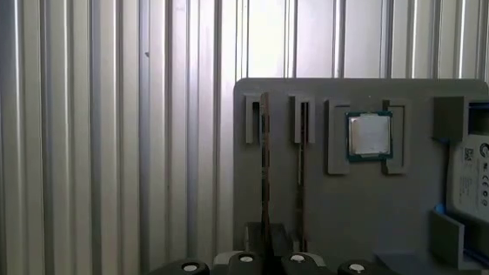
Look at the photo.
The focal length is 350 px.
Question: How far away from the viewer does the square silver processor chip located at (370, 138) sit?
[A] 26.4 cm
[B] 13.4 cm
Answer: [A]

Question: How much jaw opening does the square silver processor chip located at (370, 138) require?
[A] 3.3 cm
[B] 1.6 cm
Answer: [A]

